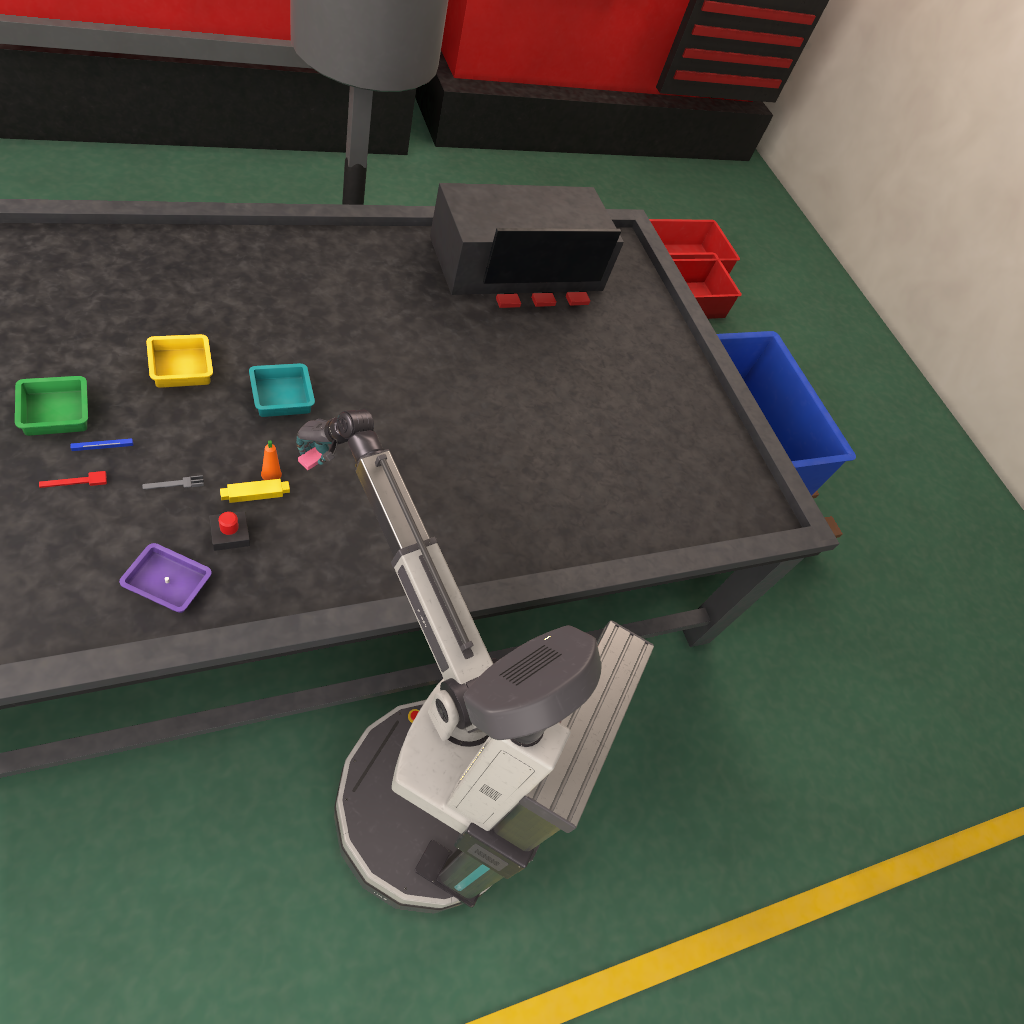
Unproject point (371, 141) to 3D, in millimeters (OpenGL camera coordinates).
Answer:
(-826, 2179, -4426)

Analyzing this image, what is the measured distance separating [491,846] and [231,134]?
13.325 ft

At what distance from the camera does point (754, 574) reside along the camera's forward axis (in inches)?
105.87

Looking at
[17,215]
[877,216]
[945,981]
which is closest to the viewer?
[17,215]

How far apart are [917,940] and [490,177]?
172.96 inches

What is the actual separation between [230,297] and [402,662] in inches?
55.33

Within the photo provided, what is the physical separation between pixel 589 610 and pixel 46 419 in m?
2.028

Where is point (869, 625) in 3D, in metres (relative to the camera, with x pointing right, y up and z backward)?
(1.629, -0.517, -3.428)

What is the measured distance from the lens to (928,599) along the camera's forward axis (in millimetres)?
3600

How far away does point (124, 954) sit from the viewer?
7.022ft

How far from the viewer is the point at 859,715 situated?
315.4 centimetres

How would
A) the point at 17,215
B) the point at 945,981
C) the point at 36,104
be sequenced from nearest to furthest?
the point at 17,215 → the point at 945,981 → the point at 36,104

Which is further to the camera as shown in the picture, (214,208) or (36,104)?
(36,104)

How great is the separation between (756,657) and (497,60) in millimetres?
3739

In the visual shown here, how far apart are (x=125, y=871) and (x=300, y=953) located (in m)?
0.578

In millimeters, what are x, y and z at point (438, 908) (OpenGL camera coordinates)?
(-219, -1183, -2245)

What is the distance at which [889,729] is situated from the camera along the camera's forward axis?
3.151 meters

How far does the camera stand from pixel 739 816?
109.87 inches

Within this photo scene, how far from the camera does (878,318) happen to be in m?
4.811

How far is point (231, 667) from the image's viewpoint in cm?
265.0

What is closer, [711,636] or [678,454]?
[678,454]

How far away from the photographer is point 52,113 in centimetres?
379.4

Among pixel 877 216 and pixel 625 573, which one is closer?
pixel 625 573
